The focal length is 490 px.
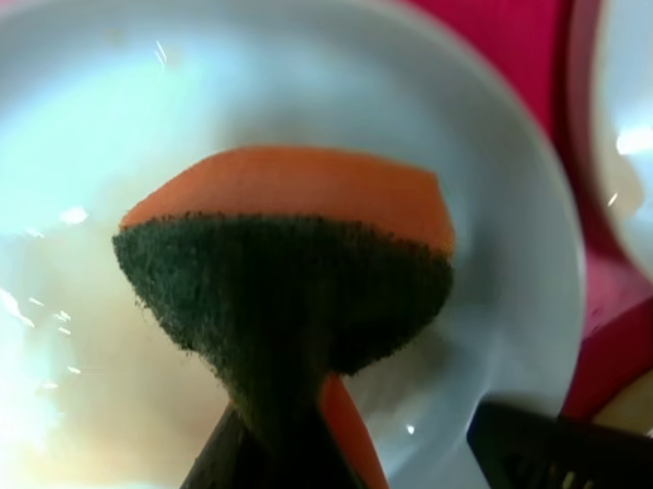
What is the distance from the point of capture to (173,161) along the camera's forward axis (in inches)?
4.14

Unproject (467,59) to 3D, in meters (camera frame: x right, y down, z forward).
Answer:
(0.033, -0.043, 0.118)

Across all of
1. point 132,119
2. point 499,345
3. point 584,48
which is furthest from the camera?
point 499,345

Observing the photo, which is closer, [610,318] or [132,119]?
[132,119]

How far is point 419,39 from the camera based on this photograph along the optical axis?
0.371 feet

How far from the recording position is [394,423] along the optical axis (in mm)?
154

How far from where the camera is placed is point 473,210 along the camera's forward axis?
133mm

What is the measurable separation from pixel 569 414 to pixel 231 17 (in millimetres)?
167

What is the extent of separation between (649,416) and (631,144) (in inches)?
3.55

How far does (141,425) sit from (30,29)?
3.90 inches

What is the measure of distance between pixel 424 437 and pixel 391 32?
121mm

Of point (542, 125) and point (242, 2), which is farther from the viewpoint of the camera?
point (542, 125)

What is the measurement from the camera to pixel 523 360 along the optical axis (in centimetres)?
15.2

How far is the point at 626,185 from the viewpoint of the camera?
141 mm

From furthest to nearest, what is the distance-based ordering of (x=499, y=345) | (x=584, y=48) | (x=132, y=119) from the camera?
(x=499, y=345) → (x=584, y=48) → (x=132, y=119)

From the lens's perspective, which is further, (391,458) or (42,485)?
(391,458)

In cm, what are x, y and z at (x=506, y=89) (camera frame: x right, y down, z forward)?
(4.3, -3.8, 12.4)

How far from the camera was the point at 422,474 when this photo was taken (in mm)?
165

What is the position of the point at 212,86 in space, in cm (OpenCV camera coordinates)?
(-2.5, -3.4, 10.3)

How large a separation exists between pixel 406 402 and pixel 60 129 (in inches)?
4.78

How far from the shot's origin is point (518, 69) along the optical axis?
0.126 metres

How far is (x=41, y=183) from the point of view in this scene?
0.324 feet

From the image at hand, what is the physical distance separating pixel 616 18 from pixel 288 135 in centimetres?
7.9
